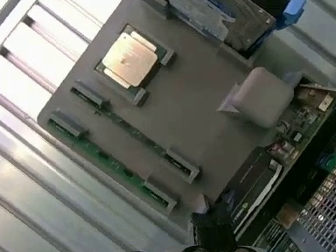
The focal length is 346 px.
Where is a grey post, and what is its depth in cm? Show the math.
Location: (262, 99)
Endpoints: (248, 121), (267, 71)
Size in the image = sqrt((267 - 248)**2 + (121 - 71)**2) = 53 px
True size ~ 3.3 cm
Distance = focal length * true size / size in the image = 346 * 3.3 / 53 = 21.5 cm
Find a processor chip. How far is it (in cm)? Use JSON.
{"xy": [130, 59], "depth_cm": 32.8}
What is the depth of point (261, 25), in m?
0.219
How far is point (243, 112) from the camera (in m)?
0.211
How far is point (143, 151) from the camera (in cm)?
34.0
